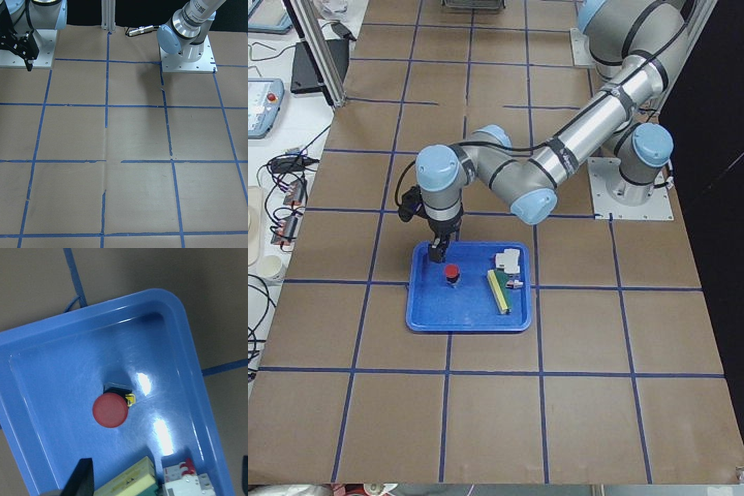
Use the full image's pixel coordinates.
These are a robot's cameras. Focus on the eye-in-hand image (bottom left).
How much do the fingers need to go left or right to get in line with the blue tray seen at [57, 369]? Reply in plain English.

Should be 132 mm to the left.

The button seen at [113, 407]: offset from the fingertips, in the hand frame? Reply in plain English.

Should be 48 mm to the left, 13 mm up and 95 mm forward.

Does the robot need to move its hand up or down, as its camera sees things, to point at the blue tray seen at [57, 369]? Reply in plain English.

Move the hand up.

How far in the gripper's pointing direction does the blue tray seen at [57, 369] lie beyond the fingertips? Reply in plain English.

Roughly 167 mm ahead of the tips.

